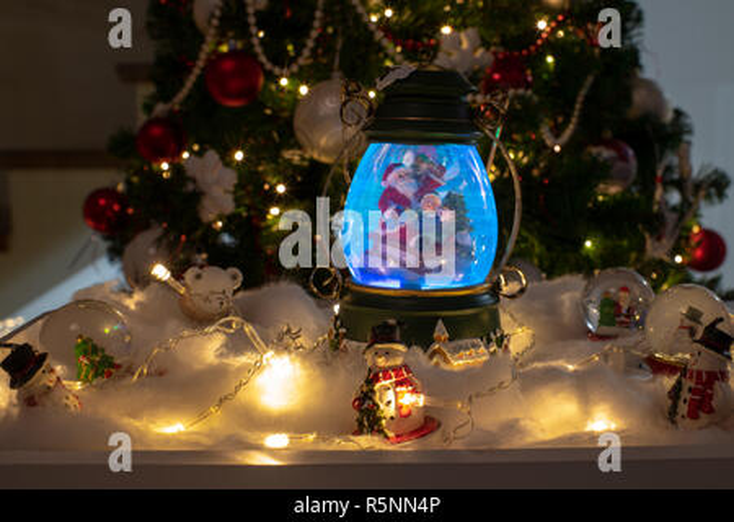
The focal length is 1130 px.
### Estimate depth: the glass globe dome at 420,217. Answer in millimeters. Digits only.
951

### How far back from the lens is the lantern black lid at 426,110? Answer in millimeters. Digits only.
956

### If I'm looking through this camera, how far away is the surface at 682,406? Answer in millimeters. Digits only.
842

